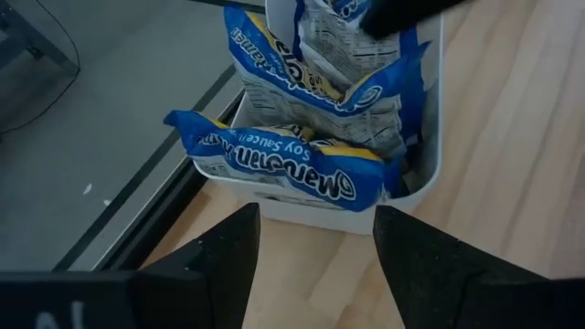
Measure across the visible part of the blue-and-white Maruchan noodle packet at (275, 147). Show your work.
True size ≈ 2.8 cm
Endpoints: (266, 182), (281, 126)
Size in the image = √((281 - 266)² + (182 - 126)²) = 58 px
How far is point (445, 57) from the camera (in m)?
0.271
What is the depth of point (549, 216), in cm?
18.7
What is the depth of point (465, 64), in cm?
26.1
